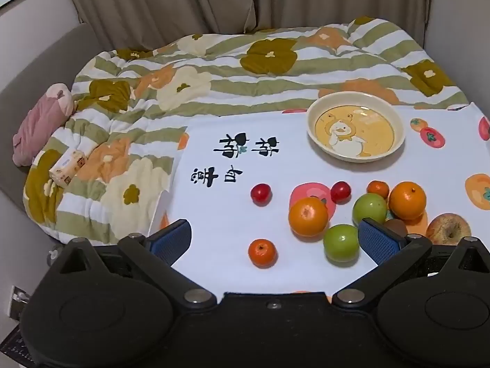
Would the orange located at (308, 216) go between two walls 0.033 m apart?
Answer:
no
